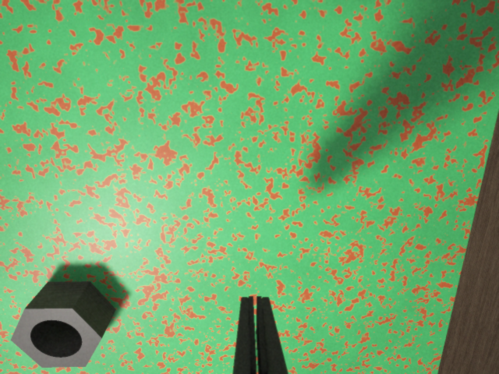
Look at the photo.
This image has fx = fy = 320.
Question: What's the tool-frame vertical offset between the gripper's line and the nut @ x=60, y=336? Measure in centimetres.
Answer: 5.2 centimeters down

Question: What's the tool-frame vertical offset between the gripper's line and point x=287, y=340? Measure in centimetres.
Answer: 6.9 centimeters down

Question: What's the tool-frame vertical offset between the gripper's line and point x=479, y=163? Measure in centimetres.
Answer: 4.2 centimeters up

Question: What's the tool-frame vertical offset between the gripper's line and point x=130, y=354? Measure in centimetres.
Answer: 7.6 centimeters down

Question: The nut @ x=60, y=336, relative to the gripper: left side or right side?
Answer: left

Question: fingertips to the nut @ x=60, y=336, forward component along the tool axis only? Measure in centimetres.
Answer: 4.6 centimeters

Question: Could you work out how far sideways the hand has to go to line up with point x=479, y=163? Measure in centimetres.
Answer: 11.2 centimeters to the right

